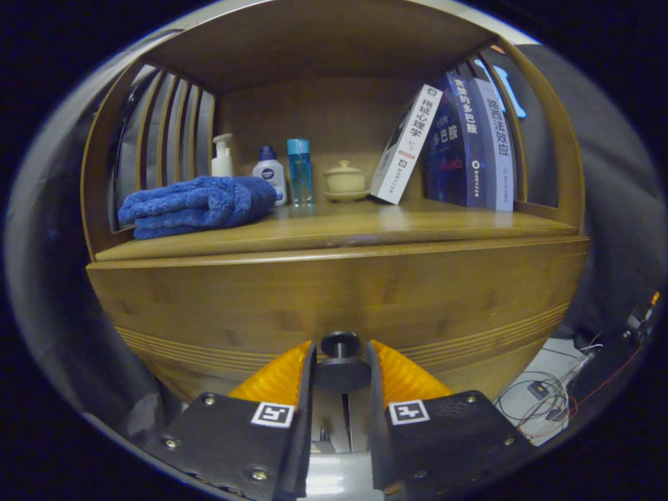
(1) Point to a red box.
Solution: Not in frame.
(2) Point (219, 316) vs the folded blue towel, which is nearer the lens?
Solution: point (219, 316)
(3) Checking: how far is the lidded cup from my camera right now? Answer in cm. No need to be exact. Digits only.
Solution: 38
(4) Say how far point (396, 309) is from point (296, 305). Answer in cm. No need to be exact. Digits only.
Solution: 7
